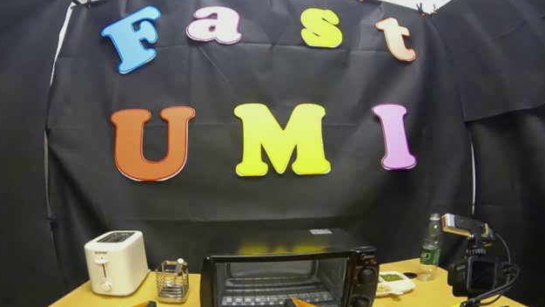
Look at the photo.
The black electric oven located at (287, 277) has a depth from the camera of 58.8 centimetres.
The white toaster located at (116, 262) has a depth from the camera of 51.4 centimetres.
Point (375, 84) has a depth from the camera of 105.8 centimetres.
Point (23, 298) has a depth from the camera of 50.1 centimetres.
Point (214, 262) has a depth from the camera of 41.6 centimetres.
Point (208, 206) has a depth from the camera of 88.1 centimetres.
